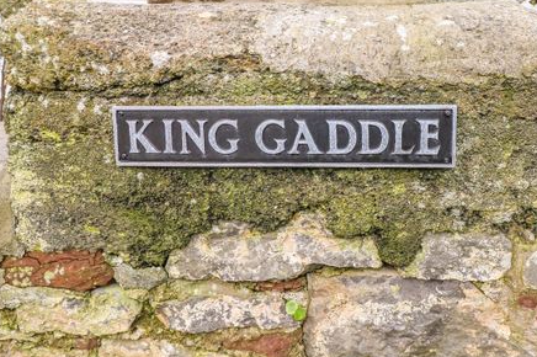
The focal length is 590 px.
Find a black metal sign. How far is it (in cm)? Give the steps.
Location: (287, 137)
Edges: (115, 137), (452, 137)
Apparent size = 452 - 115 = 337 px
Real size ≈ 42.2 cm
Distance from the camera = focal length × real size / apparent size = 590 × 42.2 / 337 = 73.9 cm
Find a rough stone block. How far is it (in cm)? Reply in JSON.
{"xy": [292, 74], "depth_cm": 73.0}
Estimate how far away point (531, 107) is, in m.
0.72
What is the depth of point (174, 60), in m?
0.74
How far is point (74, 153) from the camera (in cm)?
75.3
